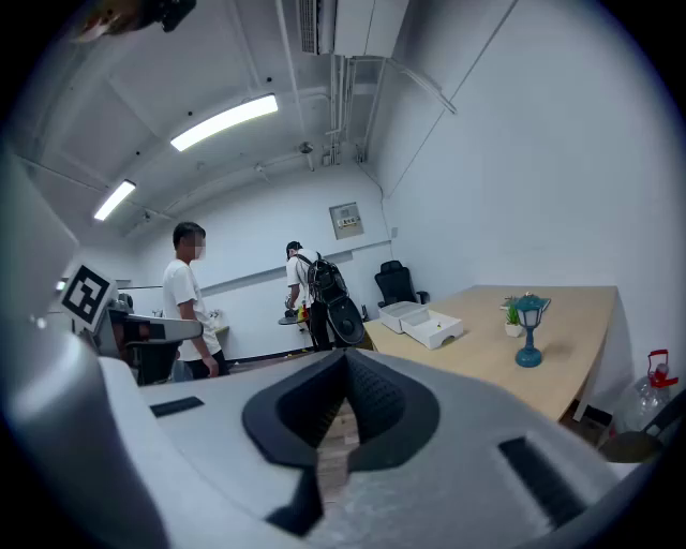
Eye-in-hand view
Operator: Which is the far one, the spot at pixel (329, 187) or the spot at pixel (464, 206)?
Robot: the spot at pixel (329, 187)
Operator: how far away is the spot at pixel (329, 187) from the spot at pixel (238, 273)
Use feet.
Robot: 7 ft
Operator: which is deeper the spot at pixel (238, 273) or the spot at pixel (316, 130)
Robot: the spot at pixel (238, 273)
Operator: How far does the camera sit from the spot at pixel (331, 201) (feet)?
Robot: 8 ft
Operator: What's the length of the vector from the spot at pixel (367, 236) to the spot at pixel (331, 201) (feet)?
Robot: 3 ft
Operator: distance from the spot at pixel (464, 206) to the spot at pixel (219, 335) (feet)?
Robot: 13 ft
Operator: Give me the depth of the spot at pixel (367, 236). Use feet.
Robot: 8 ft
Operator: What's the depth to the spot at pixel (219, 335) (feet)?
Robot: 8 ft
